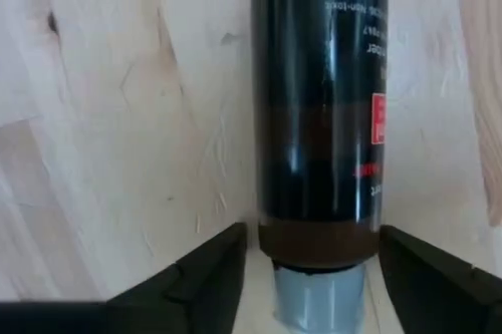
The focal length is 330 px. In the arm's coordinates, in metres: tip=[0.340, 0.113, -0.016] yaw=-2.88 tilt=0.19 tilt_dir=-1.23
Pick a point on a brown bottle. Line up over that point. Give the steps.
Brown bottle: at (319, 36)
Where the gripper would land: (317, 238)
Error right in the picture: about -0.003 m
Error up in the picture: about 0.057 m
Picture right, in the arm's axes = (cos(yaw), sin(yaw)) = (cos(-2.88), sin(-2.88)) = (-0.966, -0.259)
Picture up, in the arm's axes = (-sin(yaw), cos(yaw)) = (0.259, -0.966)
Move = error right * picture right + error up * picture up = -0.003 * (-0.966, -0.259) + 0.057 * (0.259, -0.966) = (0.018, -0.054) m
New position = tip + move = (0.340, 0.113) + (0.018, -0.054) = (0.358, 0.059) m
Distance to move = sqrt(0.018^2 + (-0.054)^2) = 0.057 m
Lined up before the move (within 0.02 m)? 0.057 >= 0.02, so no
